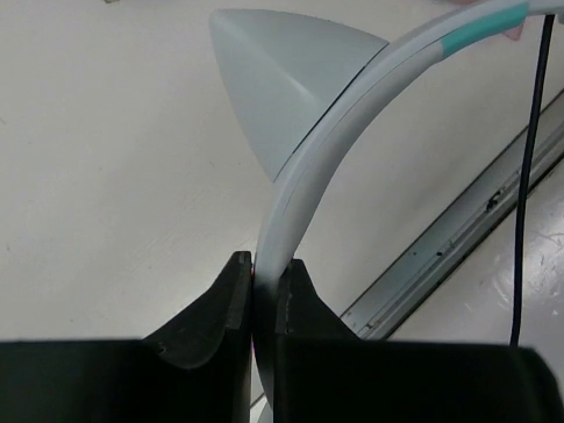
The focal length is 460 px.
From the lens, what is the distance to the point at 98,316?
0.43 meters

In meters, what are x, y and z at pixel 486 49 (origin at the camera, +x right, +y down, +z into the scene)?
(0.195, -0.154, 0.429)

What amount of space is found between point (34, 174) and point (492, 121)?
445mm

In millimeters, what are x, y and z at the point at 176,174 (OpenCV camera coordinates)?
(-102, -35, 441)

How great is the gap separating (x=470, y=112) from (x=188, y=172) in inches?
10.68

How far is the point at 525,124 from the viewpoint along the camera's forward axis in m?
0.42

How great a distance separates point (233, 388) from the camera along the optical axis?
7.0cm

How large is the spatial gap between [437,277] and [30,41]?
1.541ft

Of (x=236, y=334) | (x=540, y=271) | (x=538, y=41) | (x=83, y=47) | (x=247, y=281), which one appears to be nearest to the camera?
(x=236, y=334)

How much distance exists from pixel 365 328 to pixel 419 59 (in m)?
0.32

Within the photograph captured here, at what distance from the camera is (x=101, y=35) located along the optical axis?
46.7 cm

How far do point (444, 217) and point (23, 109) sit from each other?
428mm

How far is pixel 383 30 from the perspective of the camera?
0.44 meters

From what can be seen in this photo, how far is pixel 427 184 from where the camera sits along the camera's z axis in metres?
0.42

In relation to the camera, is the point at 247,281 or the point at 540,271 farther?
the point at 540,271

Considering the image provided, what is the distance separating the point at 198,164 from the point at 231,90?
0.31m

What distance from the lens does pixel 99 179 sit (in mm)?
447

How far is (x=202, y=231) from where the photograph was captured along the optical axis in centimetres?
43.1

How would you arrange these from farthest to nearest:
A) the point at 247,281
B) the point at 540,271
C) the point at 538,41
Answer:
the point at 538,41
the point at 540,271
the point at 247,281

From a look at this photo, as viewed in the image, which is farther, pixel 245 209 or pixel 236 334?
pixel 245 209

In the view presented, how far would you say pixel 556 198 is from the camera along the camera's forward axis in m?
0.40

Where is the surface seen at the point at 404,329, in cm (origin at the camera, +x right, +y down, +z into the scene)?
(10.8, 10.4, 40.0)

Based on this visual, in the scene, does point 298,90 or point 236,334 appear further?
point 298,90
